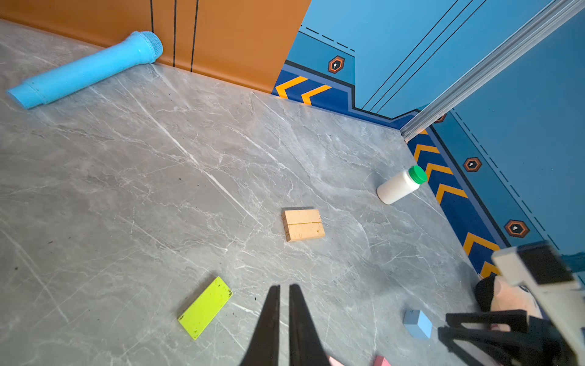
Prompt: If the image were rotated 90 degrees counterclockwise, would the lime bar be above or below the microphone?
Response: above

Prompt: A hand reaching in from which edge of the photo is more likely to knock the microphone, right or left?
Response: left

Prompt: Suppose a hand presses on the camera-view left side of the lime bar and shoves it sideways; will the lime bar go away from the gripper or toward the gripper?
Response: toward the gripper

